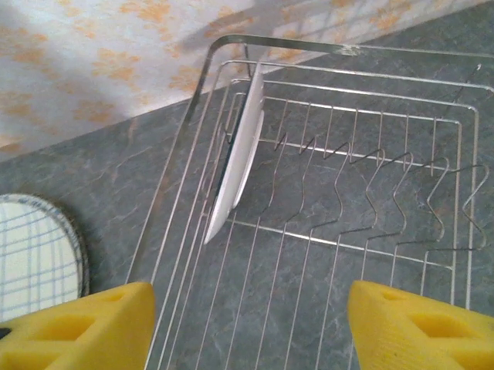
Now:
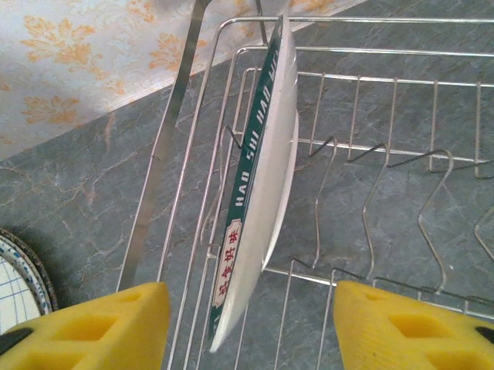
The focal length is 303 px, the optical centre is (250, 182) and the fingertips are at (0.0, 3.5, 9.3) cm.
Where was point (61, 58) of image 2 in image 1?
[112, 76]
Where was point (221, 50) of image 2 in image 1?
[220, 80]
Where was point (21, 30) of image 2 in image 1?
[95, 56]
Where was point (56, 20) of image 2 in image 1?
[118, 51]
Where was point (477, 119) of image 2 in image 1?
[384, 135]
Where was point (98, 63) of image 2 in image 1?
[135, 81]
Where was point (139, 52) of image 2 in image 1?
[164, 76]
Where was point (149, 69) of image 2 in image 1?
[168, 88]
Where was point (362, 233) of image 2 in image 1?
[308, 206]
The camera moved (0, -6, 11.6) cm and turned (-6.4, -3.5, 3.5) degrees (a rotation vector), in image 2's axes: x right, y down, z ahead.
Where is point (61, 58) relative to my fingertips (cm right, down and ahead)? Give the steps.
Same point in image 1: (112, 76)
Lens distortion: small
With the camera's turn undone = (112, 76) rotated by (6.4, 3.5, -3.5) degrees = (121, 48)
Disparity in x = 121 − 61 = 60 px
Pixels from centre = 121 − 250 = -129 px
Depth = (focal length × move right − pixels from centre × move ahead) / disparity = (303 × 0 − (-129) × 11.6) / 60 = (0 − (-1496.4)) / 60 = 1496.4 / 60 = 24.9 cm
Right of the camera ≈ -15.7 cm
Down from the camera ≈ -10.4 cm
From the fingertips = (right, down, depth) − fingertips = (-15.7, -10.4, 24.9) − (0.0, 3.5, 9.3) = (-15.7, -13.9, 15.6) cm
Between the fingers? no
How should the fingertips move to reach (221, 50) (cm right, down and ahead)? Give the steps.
Same point in image 1: (220, 80)
Lens distortion: small
With the camera's turn undone = (220, 80) rotated by (6.4, 3.5, -3.5) degrees = (230, 43)
Disparity in x = 230 − 221 = 9 px, too small to triangulate
Depth ≈ 30.0 cm
Right of the camera = (x − centre x) × depth / focal length = (221 − 250) × 30.0 / 303 = -2.9 cm
Down from the camera = (y − centre y) × depth / focal length = (50 − 182) × 30.0 / 303 = -13.1 cm
From the fingertips = (right, down, depth) − fingertips = (-2.9, -13.1, 30.0) − (0.0, 3.5, 9.3) = (-2.9, -16.6, 20.7) cm
Between the fingers? no
